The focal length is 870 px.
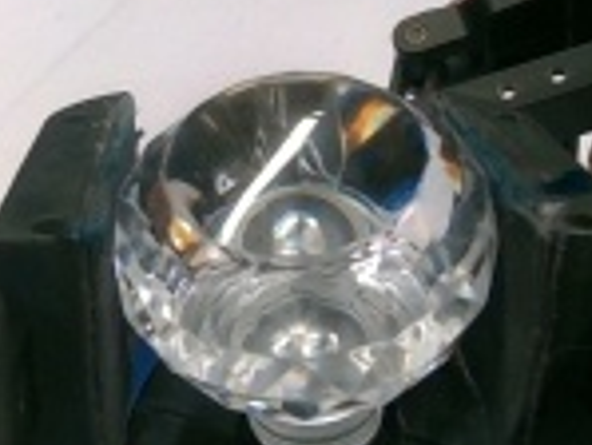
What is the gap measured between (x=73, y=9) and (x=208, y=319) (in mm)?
404

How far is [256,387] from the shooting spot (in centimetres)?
7.6

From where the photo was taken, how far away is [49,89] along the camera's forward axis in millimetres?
394

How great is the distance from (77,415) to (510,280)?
46 mm

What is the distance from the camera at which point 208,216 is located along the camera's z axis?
8.0 cm

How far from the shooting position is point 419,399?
0.349ft

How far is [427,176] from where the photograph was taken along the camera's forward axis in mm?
83

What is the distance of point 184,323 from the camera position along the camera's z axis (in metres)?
0.08

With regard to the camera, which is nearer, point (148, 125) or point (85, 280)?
point (85, 280)

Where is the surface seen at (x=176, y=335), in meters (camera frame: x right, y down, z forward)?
(-0.011, 0.010, 0.077)

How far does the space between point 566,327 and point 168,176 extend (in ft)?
0.13

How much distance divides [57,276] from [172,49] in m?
0.36

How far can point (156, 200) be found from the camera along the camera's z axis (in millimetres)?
82

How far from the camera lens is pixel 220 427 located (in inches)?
4.12

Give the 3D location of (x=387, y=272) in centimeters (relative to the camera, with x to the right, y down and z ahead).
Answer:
(0.8, 0.4, 7.8)

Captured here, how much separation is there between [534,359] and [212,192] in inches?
1.40

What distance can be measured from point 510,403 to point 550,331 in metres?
0.01

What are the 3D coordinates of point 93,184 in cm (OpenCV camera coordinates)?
(-2.0, -0.4, 8.5)

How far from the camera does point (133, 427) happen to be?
0.348ft
